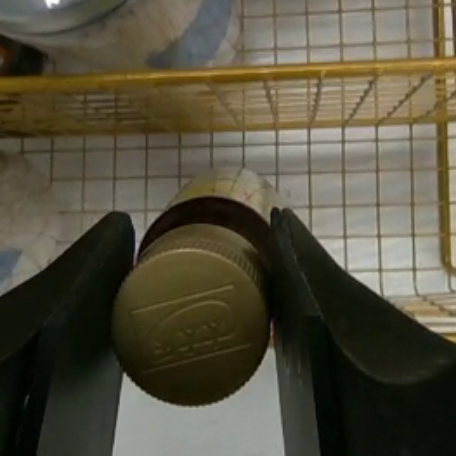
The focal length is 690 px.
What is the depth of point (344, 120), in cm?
28.2
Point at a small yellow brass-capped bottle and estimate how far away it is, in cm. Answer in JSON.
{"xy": [191, 314], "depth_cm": 11.4}
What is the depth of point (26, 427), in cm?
7.3
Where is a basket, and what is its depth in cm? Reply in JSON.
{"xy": [403, 18], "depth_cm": 30.7}
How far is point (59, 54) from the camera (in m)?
0.15
